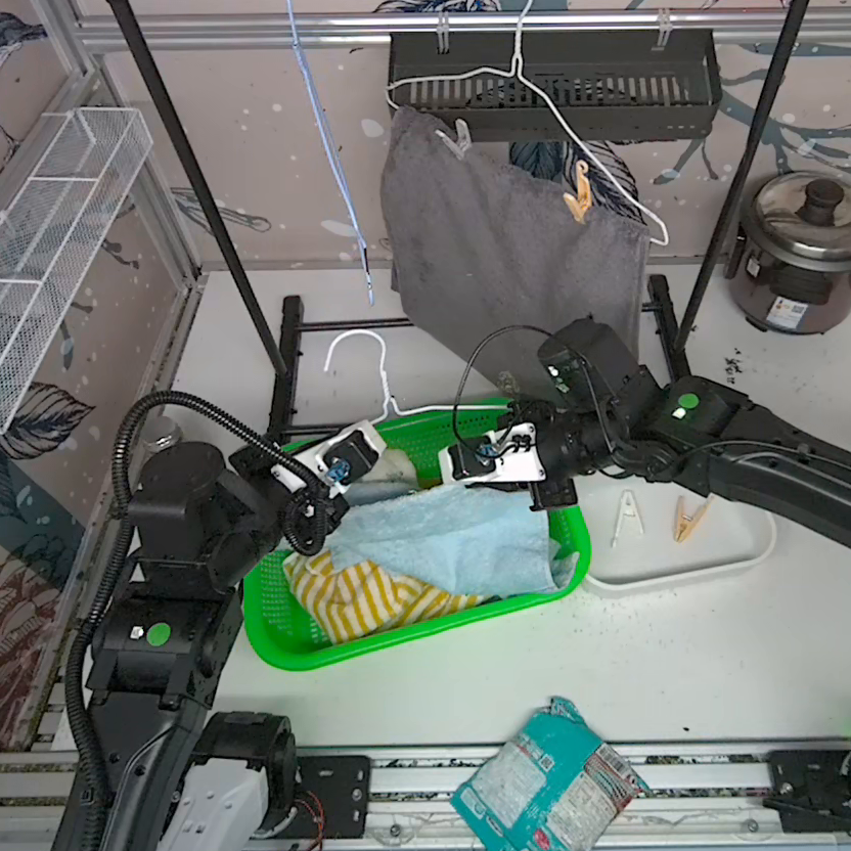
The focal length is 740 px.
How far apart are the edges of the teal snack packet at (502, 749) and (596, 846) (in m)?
0.118
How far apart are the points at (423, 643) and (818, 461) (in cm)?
45.1
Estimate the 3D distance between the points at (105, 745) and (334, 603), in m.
0.356
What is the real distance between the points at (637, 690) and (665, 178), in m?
0.734
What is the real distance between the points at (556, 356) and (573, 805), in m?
0.446
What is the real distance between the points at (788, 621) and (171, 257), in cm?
106.0
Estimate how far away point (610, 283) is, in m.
0.788
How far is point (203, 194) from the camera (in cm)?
81.7
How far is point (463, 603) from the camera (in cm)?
83.0
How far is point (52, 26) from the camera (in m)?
0.929
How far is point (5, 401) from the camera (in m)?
0.649
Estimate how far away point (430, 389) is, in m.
1.106
